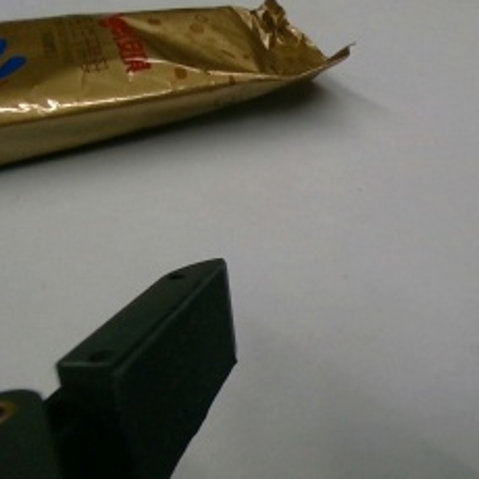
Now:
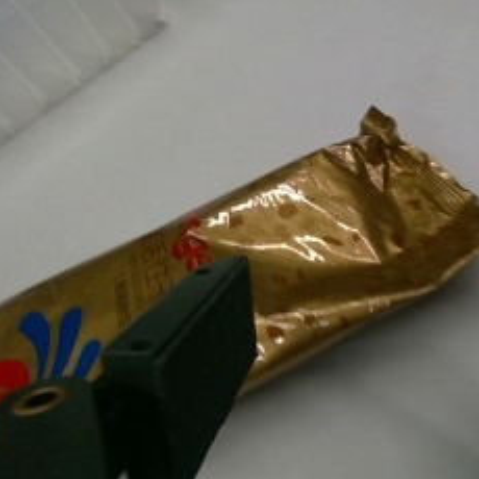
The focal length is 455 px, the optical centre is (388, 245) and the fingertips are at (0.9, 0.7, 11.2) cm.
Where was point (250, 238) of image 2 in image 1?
[165, 32]
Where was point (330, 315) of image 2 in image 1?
[220, 76]
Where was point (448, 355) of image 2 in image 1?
[281, 152]
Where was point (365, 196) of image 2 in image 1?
[255, 42]
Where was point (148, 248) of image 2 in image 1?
[75, 19]
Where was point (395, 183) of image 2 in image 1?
[277, 48]
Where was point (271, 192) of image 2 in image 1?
[185, 16]
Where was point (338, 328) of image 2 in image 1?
[226, 84]
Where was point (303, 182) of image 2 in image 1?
[211, 18]
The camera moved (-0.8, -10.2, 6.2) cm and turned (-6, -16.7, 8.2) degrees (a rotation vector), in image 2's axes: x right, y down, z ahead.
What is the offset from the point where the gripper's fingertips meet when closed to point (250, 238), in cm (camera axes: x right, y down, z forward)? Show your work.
Same point in image 1: (165, 32)
Lens distortion: small
With the camera's turn undone = (165, 32) rotated by (6, 16.7, -8.2) degrees = (277, 20)
Disparity in y = 20 - 238 = -218 px
Pixels from centre = 20 - 245 = -225 px
Depth = (focal length · move down - pixels from centre · move ahead) / disparity = (455 · (-10.2) - (-225) · 6.2) / (-218) = (-4641 - (-1395)) / (-218) = -3246 / (-218) = 14.9 cm
Right of the camera = (x - centre x) · depth / focal length = (250 - 388) · 14.9 / 455 = -4.5 cm
Down from the camera = (y - centre y) · depth / focal length = (238 - 245) · 14.9 / 455 = -0.2 cm
Offset = (right, down, depth) - fingertips = (-4.5, -0.2, 14.9) - (0.9, 0.7, 11.2) = (-5.4, -0.9, 3.7) cm
Would closing now pinch that exact spot? no
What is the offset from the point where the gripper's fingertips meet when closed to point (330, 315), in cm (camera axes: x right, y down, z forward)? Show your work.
Same point in image 1: (220, 76)
Lens distortion: small
With the camera's turn undone = (220, 76) rotated by (6, 16.7, -8.2) degrees = (331, 49)
Disparity in y = 49 - 315 = -266 px
Pixels from centre = 49 - 245 = -196 px
Depth = (focal length · move down - pixels from centre · move ahead) / disparity = (455 · (-10.2) - (-196) · 6.2) / (-266) = (-4641 - (-1215.2)) / (-266) = -3425.8 / (-266) = 12.9 cm
Right of the camera = (x - centre x) · depth / focal length = (330 - 388) · 12.9 / 455 = -1.6 cm
Down from the camera = (y - centre y) · depth / focal length = (315 - 245) · 12.9 / 455 = 2.0 cm
Offset = (right, down, depth) - fingertips = (-1.6, 2.0, 12.9) - (0.9, 0.7, 11.2) = (-2.5, 1.3, 1.7) cm
Would closing now pinch that exact spot? no
